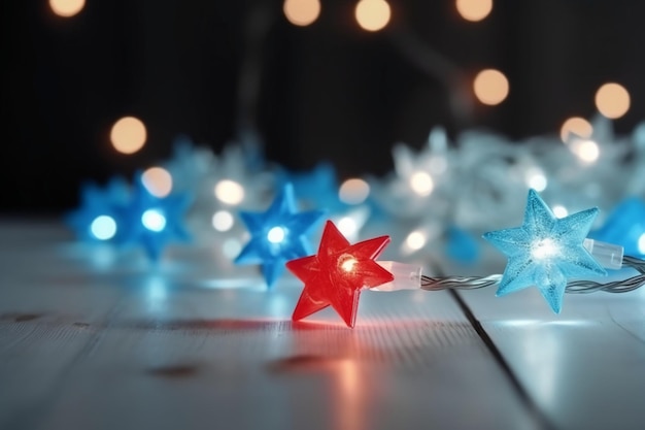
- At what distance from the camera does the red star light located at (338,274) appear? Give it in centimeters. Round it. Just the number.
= 40
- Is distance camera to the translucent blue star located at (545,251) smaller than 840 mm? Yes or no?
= Yes.
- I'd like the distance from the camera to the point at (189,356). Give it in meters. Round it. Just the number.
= 0.38
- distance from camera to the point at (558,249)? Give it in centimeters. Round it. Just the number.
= 40
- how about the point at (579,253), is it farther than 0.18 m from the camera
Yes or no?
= Yes.
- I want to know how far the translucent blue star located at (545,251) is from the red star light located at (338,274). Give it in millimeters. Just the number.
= 69
